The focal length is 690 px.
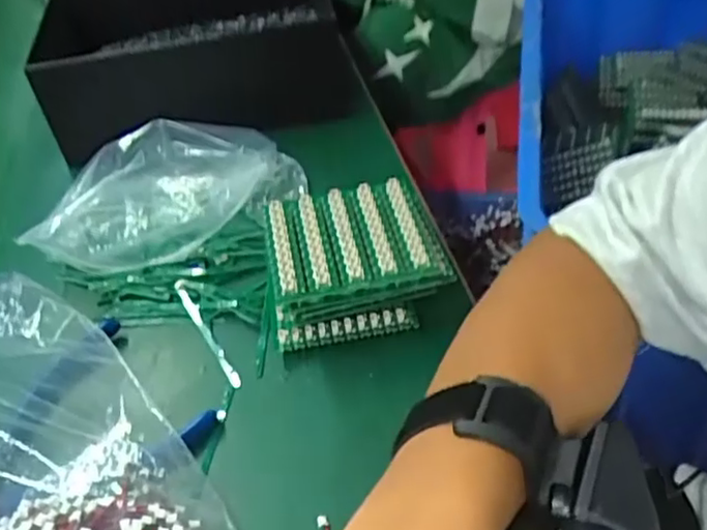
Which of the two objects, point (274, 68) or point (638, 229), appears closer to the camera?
point (638, 229)

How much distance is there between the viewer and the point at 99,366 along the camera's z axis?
1.158 ft

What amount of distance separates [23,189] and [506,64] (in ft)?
3.02

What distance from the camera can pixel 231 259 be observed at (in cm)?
45.2

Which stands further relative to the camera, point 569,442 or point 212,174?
point 212,174

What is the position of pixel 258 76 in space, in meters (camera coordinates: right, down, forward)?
(-0.092, -0.182, 0.665)

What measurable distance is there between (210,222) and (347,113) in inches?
12.87

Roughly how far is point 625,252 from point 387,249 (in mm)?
125

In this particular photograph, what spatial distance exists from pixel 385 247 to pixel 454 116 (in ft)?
3.28

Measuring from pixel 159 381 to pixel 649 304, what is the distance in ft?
0.88

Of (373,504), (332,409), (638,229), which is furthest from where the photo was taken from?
(332,409)

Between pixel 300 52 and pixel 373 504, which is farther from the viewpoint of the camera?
pixel 300 52

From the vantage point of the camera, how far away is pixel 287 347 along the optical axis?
0.39 m

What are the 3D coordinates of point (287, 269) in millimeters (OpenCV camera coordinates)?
(-36, 3, 373)

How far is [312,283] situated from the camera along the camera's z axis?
1.218 feet

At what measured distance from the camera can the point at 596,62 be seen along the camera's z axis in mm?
985

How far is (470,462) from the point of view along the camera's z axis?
0.25m

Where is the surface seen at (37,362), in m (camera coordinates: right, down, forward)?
(-0.152, 0.047, 0.337)

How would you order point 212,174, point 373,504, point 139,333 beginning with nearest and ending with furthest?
point 373,504 < point 139,333 < point 212,174

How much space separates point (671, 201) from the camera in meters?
0.31

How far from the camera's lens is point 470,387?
0.28 metres

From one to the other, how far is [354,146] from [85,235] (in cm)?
25.2

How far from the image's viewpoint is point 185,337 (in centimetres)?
41.5
